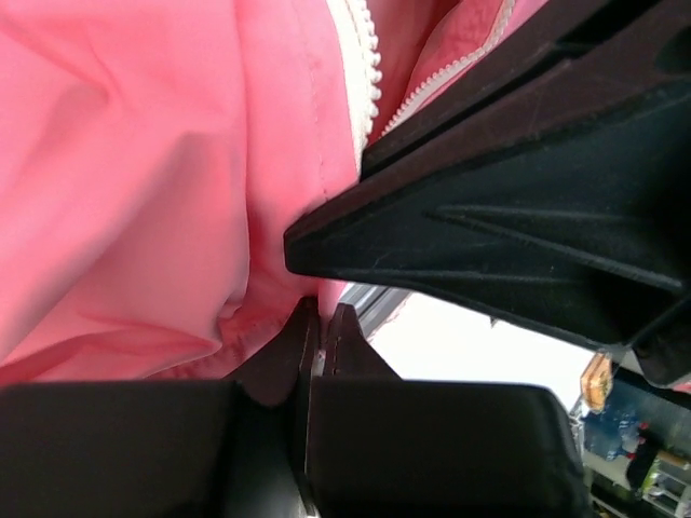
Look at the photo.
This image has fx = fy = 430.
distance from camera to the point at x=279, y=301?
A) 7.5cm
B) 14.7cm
B
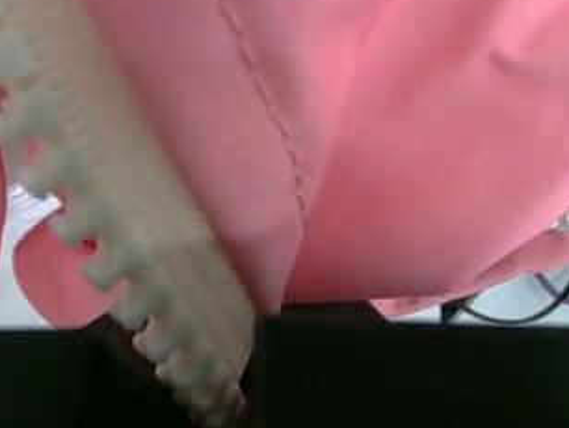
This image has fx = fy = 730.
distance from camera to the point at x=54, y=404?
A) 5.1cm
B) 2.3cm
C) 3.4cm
C
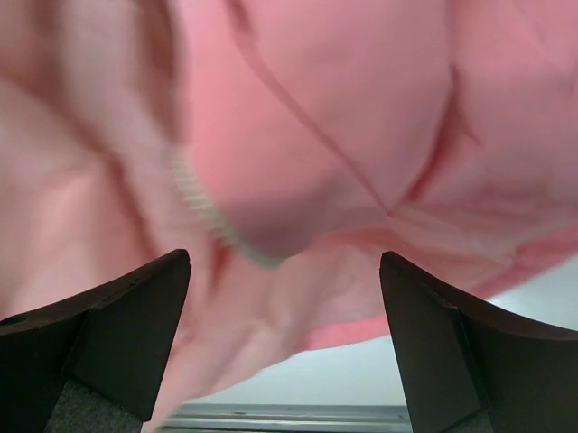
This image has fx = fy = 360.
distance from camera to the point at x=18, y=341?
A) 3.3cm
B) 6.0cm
B
